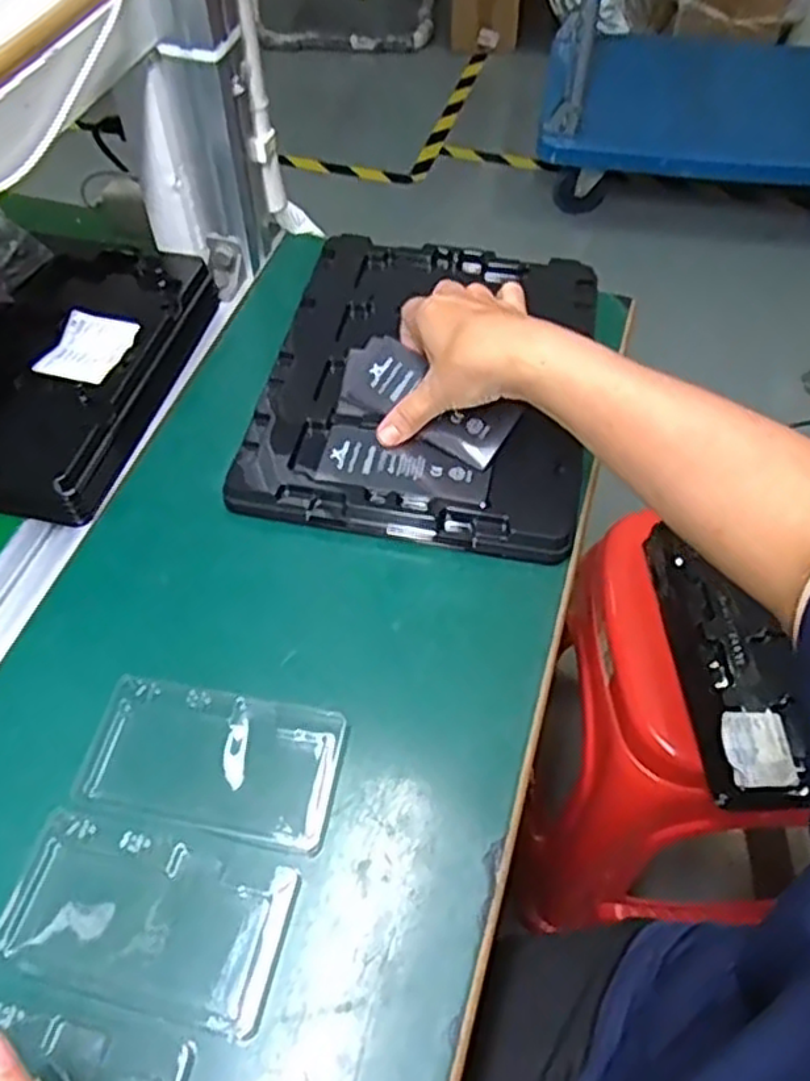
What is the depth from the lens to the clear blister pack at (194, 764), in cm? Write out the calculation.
Edge pixels: (95, 736), (334, 789)
Real span parallel to the image plane ≈ 12.8 cm
Span in pixels = √((334 - 95)² + (789 - 736)²) = 245 px
Focal length ≈ 830 px
Depth = focal length · real span / span in pixels = 830 · 12.8 / 245 = 43.4 cm
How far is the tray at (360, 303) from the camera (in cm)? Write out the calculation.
Edge pixels: (244, 436), (583, 493)
Real span parallel to the image plane ≈ 24.3 cm
Span in pixels = √((583 - 244)² + (493 - 436)²) = 344 px
Depth = focal length · real span / span in pixels = 830 · 24.3 / 344 = 58.6 cm
